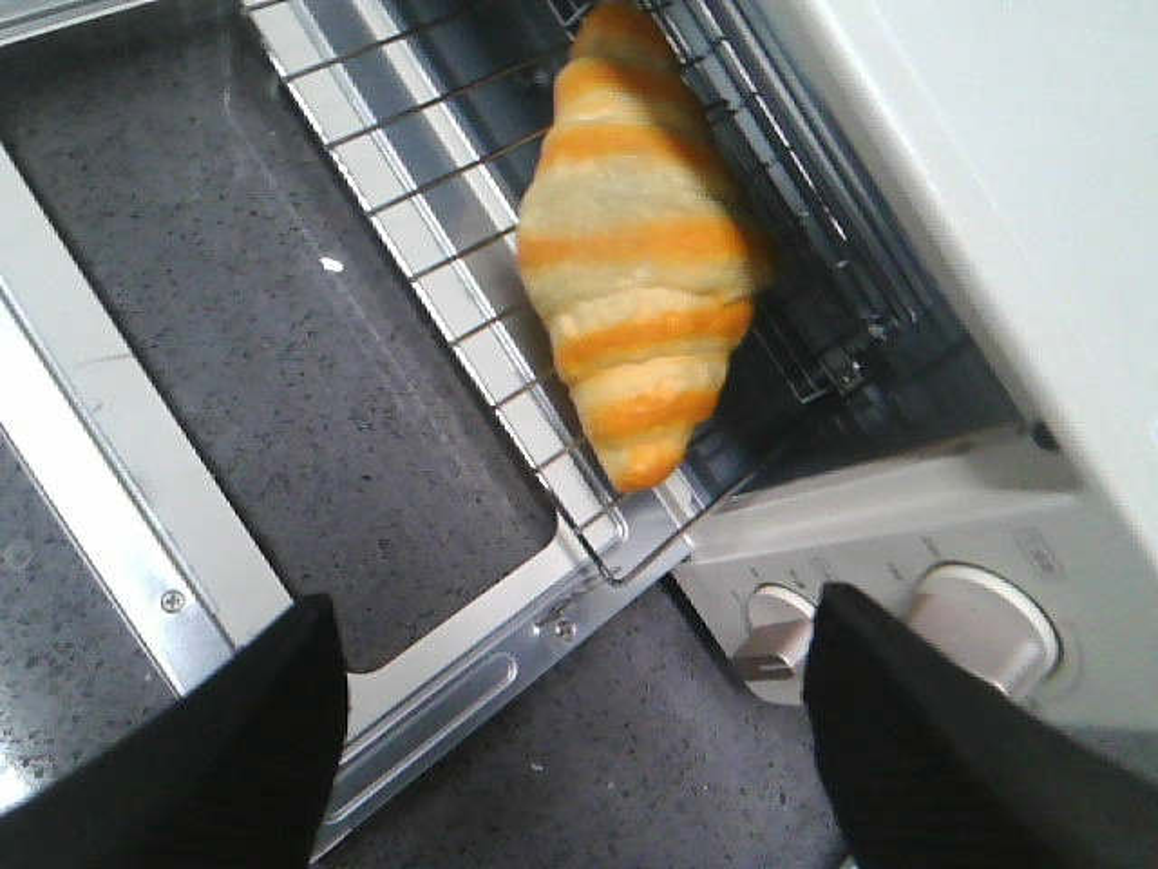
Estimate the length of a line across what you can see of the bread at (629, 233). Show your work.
Physical size: about 12.1 cm
Edge pixels: (558, 76), (711, 412)
Apparent size = sqrt((711 - 558)^2 + (412 - 76)^2) = 369 px
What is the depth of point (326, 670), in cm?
10.1
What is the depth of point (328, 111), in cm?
31.1
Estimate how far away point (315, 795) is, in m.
0.099
